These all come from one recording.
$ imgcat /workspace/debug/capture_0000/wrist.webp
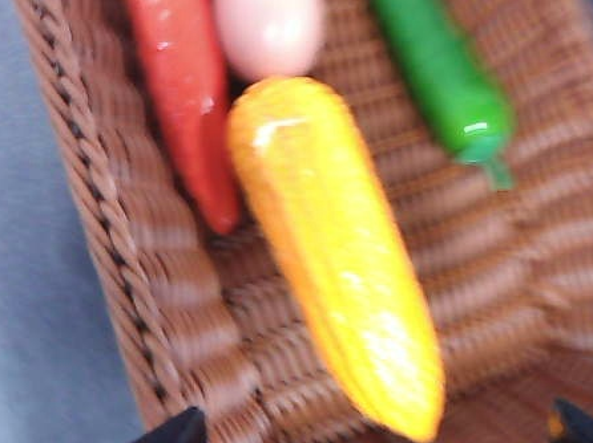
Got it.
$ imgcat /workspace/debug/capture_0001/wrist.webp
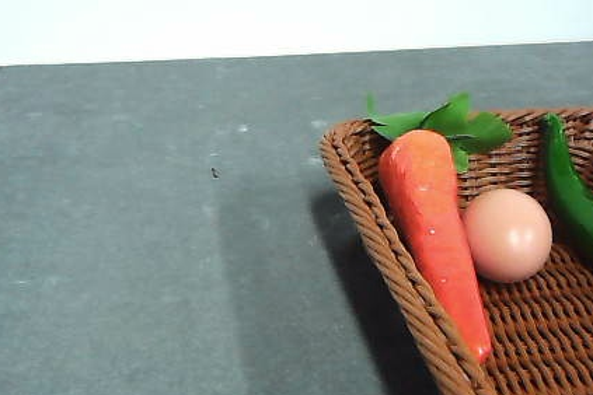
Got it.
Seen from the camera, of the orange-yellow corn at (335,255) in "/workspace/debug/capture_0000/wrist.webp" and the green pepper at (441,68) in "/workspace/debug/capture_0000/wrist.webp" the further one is the green pepper.
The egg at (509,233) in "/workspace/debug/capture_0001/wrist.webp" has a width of 4 cm.
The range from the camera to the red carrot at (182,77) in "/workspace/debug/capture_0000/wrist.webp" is 22 cm.
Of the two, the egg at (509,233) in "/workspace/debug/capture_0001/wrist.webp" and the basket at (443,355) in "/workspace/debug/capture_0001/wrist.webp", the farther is the egg.
